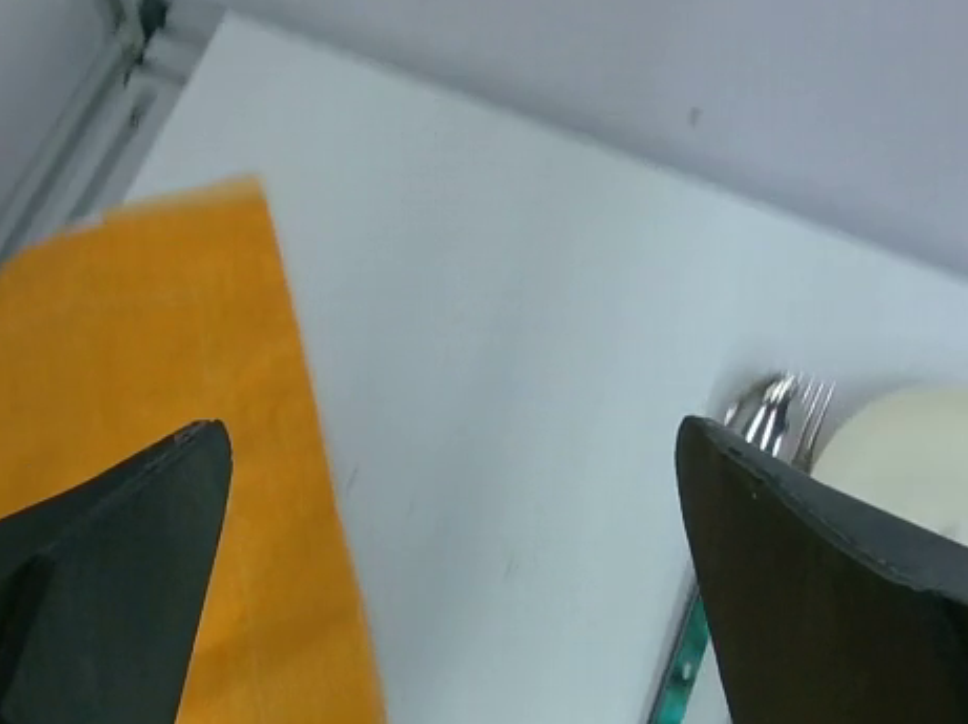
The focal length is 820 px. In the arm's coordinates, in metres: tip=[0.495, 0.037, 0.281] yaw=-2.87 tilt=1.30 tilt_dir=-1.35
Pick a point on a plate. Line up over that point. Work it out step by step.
Plate: at (954, 460)
Where the gripper would land: (362, 600)
Error right in the picture ≈ 0.323 m
Error up in the picture ≈ 0.080 m
Picture right, in the arm's axes = (cos(yaw), sin(yaw)) = (cos(-2.87), sin(-2.87)) = (-0.963, -0.268)
Picture up, in the arm's axes = (-sin(yaw), cos(yaw)) = (0.268, -0.963)
Move = error right · picture right + error up · picture up = 0.323 · (-0.963, -0.268) + 0.080 · (0.268, -0.963) = (-0.290, -0.164) m
Goal = tip + move = (0.495, 0.037) + (-0.290, -0.164) = (0.205, -0.127) m
Length of the move = √((-0.290)² + (-0.164)²) = 0.333 m
Lined up to begin with (within 0.02 m)? 0.333 ≥ 0.02, so no
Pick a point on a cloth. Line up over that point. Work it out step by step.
Cloth: at (137, 324)
Where the gripper would land: (362, 600)
Error right in the picture ≈ -0.120 m
Error up in the picture ≈ 0.131 m
Picture right, in the arm's axes = (cos(yaw), sin(yaw)) = (cos(-2.87), sin(-2.87)) = (-0.963, -0.268)
Picture up, in the arm's axes = (-sin(yaw), cos(yaw)) = (0.268, -0.963)
Move = error right · picture right + error up · picture up = -0.120 · (-0.963, -0.268) + 0.131 · (0.268, -0.963) = (0.151, -0.094) m
Goal = tip + move = (0.495, 0.037) + (0.151, -0.094) = (0.646, -0.057) m
Length of the move = √(0.151² + (-0.094)²) = 0.178 m
Lined up to begin with (within 0.02 m)? 0.178 ≥ 0.02, so no
